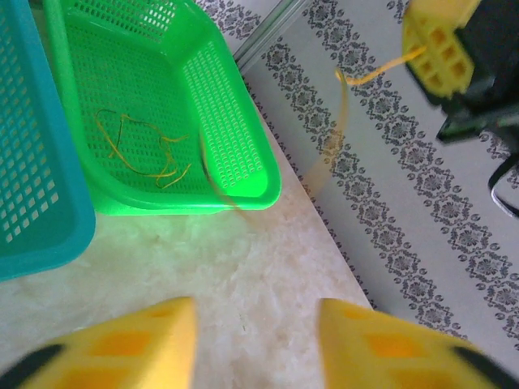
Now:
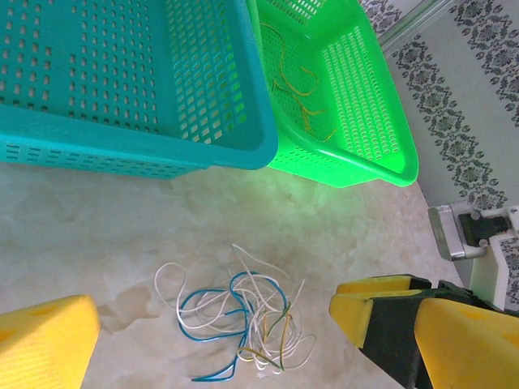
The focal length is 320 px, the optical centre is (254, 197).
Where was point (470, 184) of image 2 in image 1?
[344, 174]
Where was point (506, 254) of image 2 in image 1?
[380, 232]
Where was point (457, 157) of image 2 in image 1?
[331, 151]
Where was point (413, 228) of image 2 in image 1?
[297, 229]
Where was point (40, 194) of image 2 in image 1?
out of view
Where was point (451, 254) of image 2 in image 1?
moved
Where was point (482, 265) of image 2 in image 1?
moved
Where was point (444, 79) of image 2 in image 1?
[309, 79]
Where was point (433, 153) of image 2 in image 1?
[311, 148]
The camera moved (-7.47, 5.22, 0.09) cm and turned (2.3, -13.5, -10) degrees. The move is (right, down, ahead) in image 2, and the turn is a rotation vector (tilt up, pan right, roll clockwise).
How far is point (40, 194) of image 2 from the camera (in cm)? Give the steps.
Match in image 1: out of view, so can't triangulate
Estimated depth ≈ 22.3 cm
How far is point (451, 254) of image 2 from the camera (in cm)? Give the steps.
Match in image 1: it moved, so can't triangulate
Estimated depth ≈ 21.5 cm
